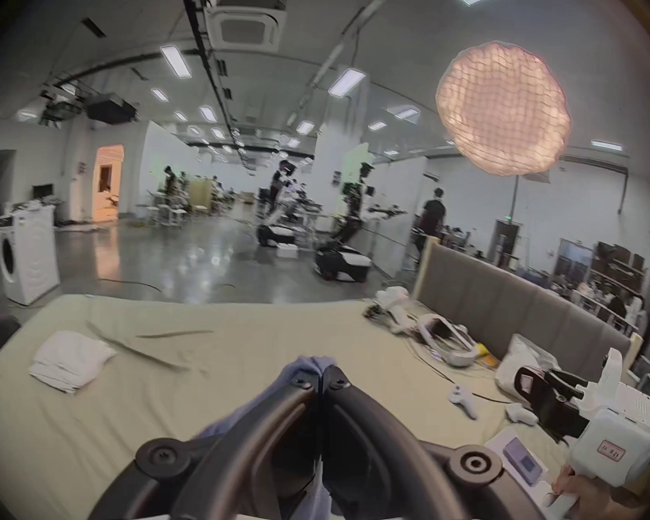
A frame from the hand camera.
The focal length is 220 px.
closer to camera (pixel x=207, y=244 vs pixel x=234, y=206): pixel x=207, y=244
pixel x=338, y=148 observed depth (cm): 561
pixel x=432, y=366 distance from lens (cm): 67
